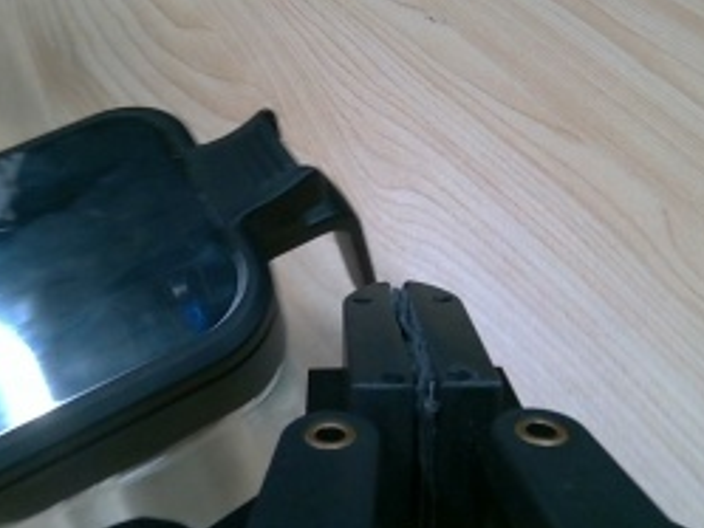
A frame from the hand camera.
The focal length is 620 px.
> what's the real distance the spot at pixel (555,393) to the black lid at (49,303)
0.142 meters
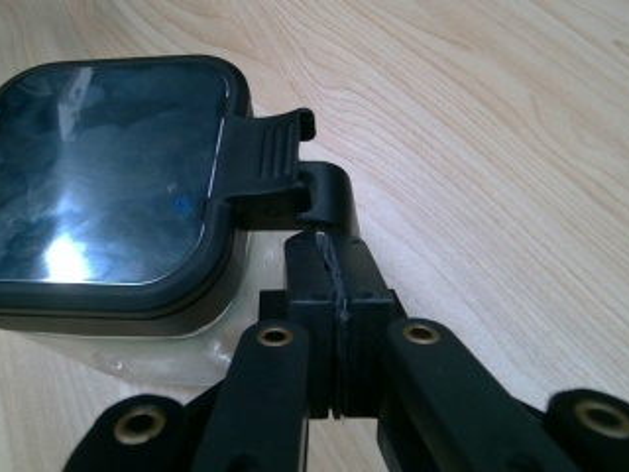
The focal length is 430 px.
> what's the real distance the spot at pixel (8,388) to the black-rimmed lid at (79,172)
0.111 meters
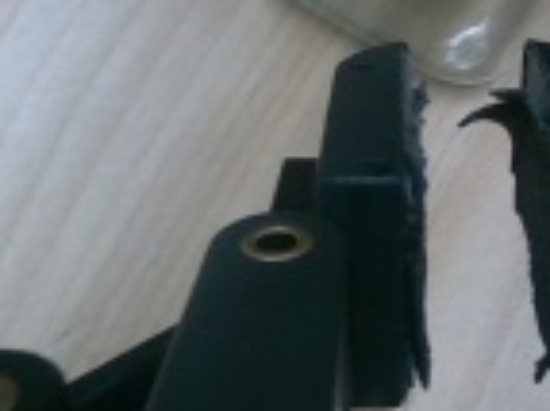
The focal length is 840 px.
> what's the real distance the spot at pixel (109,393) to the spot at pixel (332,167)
0.029 meters
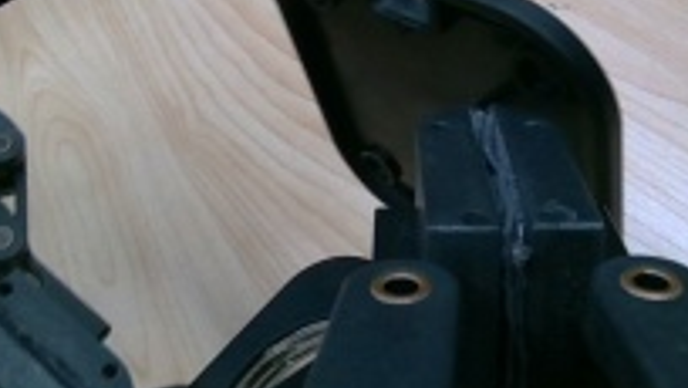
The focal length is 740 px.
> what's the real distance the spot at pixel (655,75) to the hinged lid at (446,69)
0.202 meters
